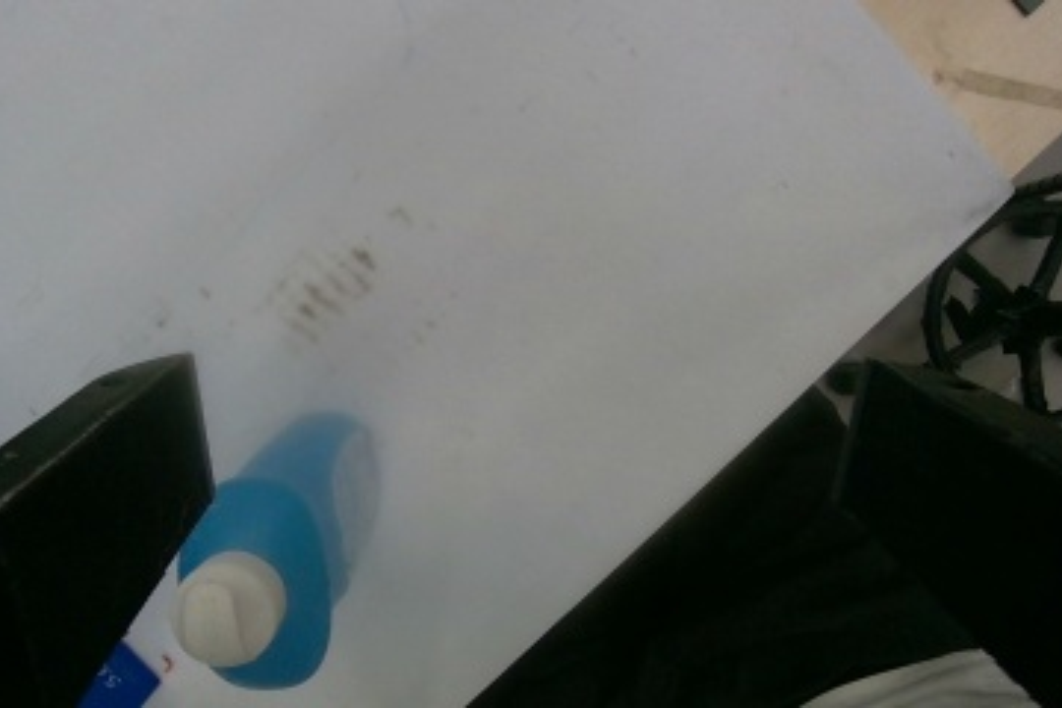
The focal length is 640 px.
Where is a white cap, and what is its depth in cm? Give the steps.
Location: (228, 609)
Opposite edges: (181, 584), (276, 632)
Apparent size = √((276 − 181)² + (632 − 584)²) = 106 px
Actual size ≈ 3.2 cm
Depth = focal length × actual size ÷ apparent size = 640 × 3.2 ÷ 106 = 19.3 cm
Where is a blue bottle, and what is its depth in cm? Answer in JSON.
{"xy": [266, 553], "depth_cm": 20.9}
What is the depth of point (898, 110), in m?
0.373
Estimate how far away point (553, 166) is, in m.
0.373
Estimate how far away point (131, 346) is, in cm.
37.6
